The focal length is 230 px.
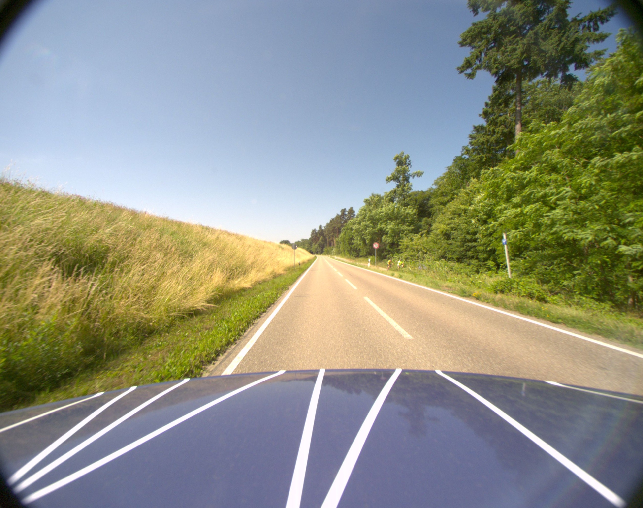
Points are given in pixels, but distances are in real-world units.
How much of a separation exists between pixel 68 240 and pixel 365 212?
3746 centimetres

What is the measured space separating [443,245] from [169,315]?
29.3 m

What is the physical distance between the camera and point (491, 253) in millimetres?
19294

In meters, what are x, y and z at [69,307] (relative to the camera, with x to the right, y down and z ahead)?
(-4.13, 0.83, 3.67)

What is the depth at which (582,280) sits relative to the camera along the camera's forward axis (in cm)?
710

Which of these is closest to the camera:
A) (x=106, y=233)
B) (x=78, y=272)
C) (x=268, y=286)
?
(x=78, y=272)

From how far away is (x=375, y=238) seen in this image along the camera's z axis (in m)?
40.3

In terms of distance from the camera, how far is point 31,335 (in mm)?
3097

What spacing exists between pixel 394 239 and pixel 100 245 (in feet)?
115

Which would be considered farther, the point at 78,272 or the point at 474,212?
the point at 474,212

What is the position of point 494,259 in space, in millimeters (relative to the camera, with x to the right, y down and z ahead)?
(14334, 277, 18904)

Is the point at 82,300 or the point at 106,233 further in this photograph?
the point at 106,233

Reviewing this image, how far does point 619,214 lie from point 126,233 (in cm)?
1674

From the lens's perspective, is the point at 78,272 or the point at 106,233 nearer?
the point at 78,272

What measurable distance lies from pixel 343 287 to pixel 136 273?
7.93 metres

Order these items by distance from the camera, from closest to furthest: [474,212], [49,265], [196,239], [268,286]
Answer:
1. [49,265]
2. [268,286]
3. [196,239]
4. [474,212]

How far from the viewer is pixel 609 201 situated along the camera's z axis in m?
6.56

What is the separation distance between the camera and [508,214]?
8492 millimetres

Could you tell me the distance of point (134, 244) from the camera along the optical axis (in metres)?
8.93

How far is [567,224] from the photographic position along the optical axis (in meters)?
6.92

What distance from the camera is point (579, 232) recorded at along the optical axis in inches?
277

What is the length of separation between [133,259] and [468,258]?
87.6 feet

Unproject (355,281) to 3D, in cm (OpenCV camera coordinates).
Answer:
(195, 147, 1344)
